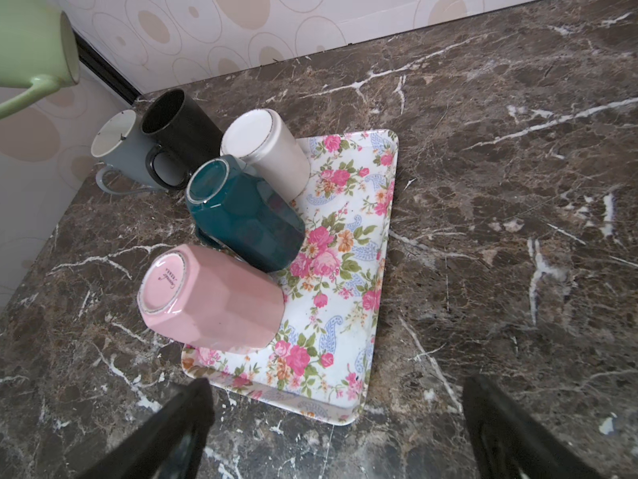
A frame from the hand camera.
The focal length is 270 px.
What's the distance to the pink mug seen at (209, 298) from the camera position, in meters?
0.215

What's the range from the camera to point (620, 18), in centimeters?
27.1

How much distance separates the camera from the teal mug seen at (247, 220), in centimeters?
25.1

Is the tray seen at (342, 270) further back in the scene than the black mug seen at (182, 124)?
no

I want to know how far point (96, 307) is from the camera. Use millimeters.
433

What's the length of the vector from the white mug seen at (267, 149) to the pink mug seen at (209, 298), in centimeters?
15.8

